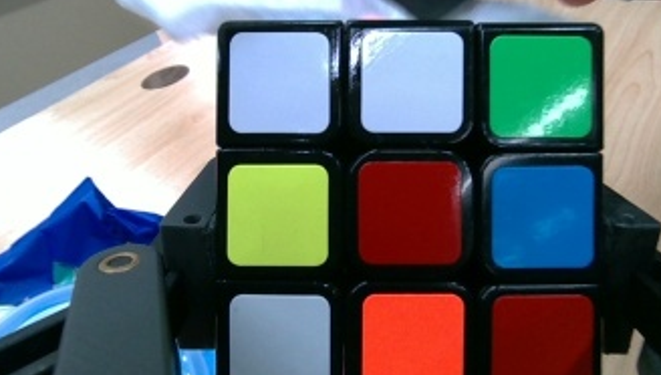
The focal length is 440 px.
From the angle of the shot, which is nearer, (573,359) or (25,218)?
(573,359)

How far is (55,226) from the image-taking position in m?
0.22

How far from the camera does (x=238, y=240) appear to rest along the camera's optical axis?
0.07 m

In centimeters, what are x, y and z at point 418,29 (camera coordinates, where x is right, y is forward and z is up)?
(1.4, 6.7, 2.5)

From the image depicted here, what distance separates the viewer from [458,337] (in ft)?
0.23

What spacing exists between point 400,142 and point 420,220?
0.01m

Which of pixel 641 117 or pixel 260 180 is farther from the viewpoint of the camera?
pixel 641 117

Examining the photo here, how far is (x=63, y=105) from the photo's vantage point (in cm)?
43.6

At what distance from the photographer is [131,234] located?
0.22 meters

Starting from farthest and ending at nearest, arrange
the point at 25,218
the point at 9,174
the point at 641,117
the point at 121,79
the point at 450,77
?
1. the point at 121,79
2. the point at 9,174
3. the point at 25,218
4. the point at 641,117
5. the point at 450,77

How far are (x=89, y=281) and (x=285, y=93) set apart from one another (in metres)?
0.04

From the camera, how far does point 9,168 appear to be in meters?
0.36

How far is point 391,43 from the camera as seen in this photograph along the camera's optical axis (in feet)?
0.22

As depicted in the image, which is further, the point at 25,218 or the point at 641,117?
the point at 25,218

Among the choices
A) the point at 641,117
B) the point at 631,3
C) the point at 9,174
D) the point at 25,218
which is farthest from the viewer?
the point at 631,3

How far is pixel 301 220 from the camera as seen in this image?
71 millimetres

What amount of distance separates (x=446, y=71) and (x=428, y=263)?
3.0 cm

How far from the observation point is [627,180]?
22.0 centimetres

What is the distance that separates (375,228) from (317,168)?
1.4 centimetres

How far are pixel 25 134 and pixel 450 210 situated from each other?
450 mm

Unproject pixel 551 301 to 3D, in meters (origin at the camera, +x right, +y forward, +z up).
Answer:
(0.035, 0.069, -0.018)

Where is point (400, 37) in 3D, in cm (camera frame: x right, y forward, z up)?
(1.1, 6.8, 2.4)

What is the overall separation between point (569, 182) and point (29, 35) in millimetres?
1654
